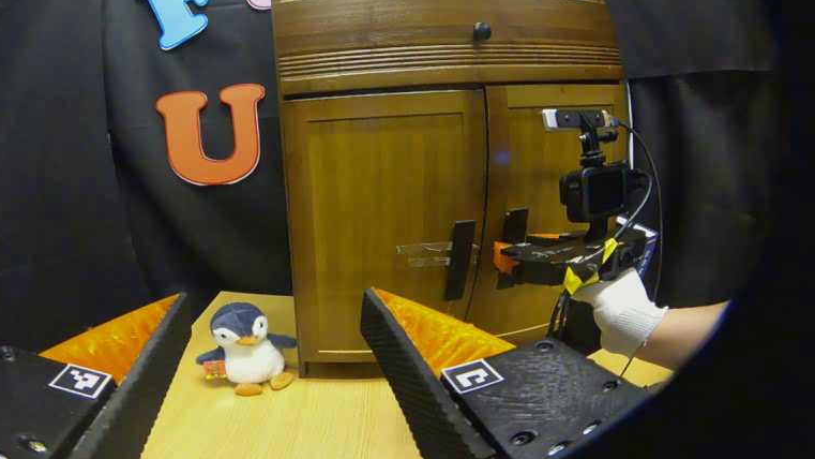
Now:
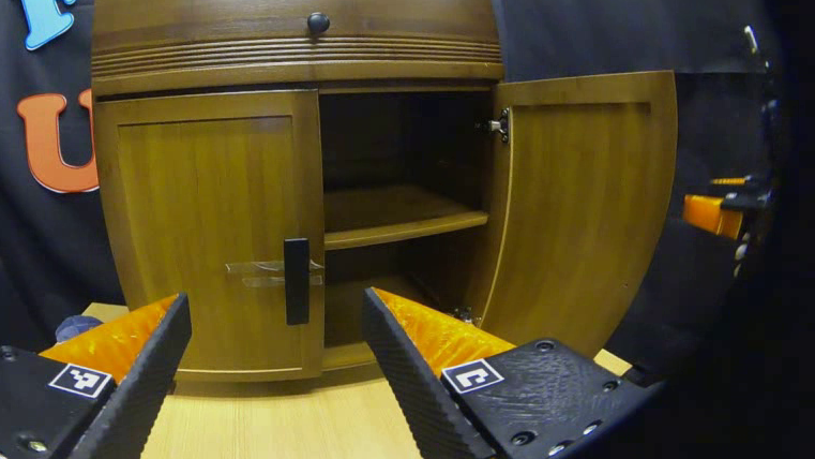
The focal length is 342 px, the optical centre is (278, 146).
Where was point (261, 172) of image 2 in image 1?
[437, 163]
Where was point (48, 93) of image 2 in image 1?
[188, 91]
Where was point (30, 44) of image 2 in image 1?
[164, 44]
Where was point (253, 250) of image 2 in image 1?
[422, 233]
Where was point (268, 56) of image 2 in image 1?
[441, 60]
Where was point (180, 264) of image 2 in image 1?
[356, 247]
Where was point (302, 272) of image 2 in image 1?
[466, 251]
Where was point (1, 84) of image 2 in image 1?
[137, 83]
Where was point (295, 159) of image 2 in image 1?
[464, 151]
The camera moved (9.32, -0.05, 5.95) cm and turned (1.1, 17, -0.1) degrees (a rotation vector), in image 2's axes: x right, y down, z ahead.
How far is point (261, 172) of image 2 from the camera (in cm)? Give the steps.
In image 1: (437, 163)
Lens distortion: too large to triangulate
Estimated depth ≈ 37.9 cm
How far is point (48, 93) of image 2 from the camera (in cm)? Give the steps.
In image 1: (188, 91)
Lens distortion: too large to triangulate
Estimated depth ≈ 71.7 cm
